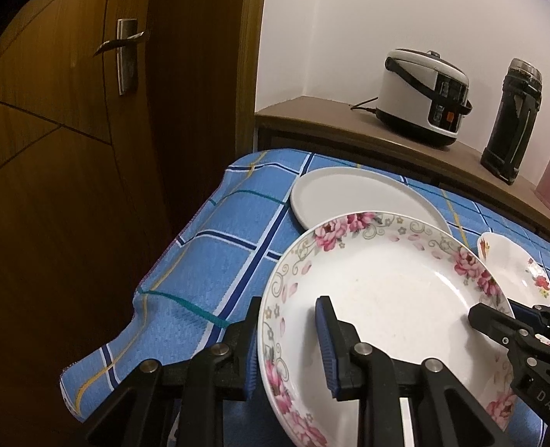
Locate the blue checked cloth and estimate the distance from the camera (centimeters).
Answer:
[216, 261], 18.9 centimeters

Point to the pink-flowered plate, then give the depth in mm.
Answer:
(386, 296), 137 mm

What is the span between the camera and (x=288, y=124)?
422 millimetres

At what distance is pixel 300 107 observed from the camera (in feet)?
1.736

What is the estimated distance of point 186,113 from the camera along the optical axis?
38.5 centimetres

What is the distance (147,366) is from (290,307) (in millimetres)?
80

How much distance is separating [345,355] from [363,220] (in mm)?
106

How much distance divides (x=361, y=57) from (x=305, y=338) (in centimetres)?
81.3

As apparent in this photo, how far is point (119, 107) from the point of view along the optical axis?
1.077 feet

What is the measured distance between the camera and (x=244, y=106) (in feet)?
1.216

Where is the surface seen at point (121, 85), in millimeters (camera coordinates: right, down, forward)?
(-278, -254, 310)

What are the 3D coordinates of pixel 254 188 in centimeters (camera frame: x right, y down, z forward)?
(-2.5, -4.1, 28.1)

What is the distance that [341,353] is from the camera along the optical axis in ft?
0.233

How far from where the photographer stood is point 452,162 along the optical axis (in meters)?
0.359

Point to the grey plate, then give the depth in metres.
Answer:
[359, 196], 0.291 metres

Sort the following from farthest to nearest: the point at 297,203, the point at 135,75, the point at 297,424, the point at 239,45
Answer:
the point at 135,75, the point at 239,45, the point at 297,203, the point at 297,424

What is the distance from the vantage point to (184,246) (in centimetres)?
23.1

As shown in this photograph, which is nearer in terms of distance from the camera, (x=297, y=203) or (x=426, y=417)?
(x=426, y=417)

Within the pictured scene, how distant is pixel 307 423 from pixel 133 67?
20.89 inches

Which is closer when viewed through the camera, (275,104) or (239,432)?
(239,432)
